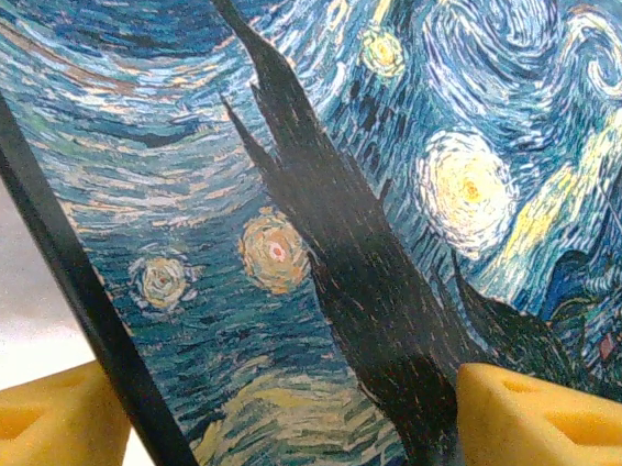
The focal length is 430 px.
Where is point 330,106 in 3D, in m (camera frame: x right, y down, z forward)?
(0.004, -0.028, 0.095)

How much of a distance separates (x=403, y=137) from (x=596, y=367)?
0.271 feet

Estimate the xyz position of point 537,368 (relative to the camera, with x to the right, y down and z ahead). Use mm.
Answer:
(57, 34, 112)

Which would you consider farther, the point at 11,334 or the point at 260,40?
the point at 11,334

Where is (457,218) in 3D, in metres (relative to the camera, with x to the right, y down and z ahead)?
(0.035, -0.004, 0.106)

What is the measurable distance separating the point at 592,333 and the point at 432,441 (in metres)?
0.059

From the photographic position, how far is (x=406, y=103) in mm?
103

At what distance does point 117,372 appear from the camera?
0.244ft

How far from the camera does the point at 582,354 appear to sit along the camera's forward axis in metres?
0.119

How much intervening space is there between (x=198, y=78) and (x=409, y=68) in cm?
5.2

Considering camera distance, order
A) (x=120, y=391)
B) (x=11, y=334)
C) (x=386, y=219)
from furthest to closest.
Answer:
(x=11, y=334) → (x=386, y=219) → (x=120, y=391)

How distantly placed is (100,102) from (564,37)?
135 millimetres

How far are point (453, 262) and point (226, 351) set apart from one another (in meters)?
0.057

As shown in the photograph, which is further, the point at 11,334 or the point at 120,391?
the point at 11,334

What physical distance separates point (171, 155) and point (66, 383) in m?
0.046

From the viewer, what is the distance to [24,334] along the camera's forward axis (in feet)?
0.426

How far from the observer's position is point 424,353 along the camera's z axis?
99mm

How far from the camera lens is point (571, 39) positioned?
136 millimetres

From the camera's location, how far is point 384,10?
0.347ft

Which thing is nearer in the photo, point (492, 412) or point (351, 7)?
point (492, 412)

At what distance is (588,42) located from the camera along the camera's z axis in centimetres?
13.9

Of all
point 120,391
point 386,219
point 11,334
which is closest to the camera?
point 120,391

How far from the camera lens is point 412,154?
10.2 cm
